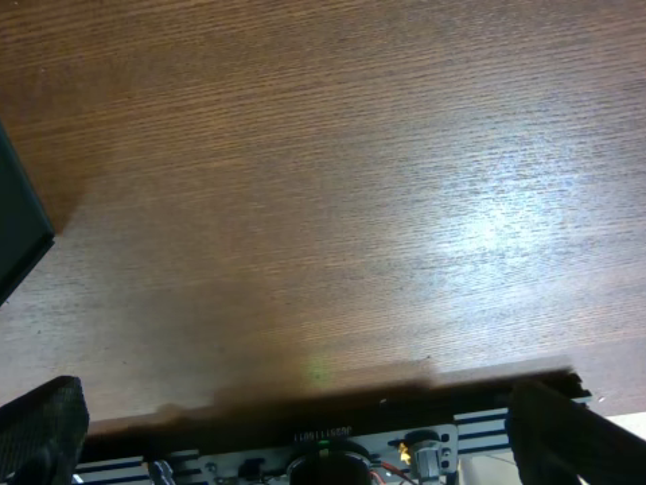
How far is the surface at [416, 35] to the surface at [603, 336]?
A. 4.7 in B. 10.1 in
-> B.
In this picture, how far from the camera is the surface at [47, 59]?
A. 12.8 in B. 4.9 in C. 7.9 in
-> C.
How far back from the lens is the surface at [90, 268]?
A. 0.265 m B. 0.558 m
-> A.
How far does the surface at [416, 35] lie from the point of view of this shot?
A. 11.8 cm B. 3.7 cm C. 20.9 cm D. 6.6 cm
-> C.
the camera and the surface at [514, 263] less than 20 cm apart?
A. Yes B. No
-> B.
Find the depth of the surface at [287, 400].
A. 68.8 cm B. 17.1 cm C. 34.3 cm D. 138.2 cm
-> C.
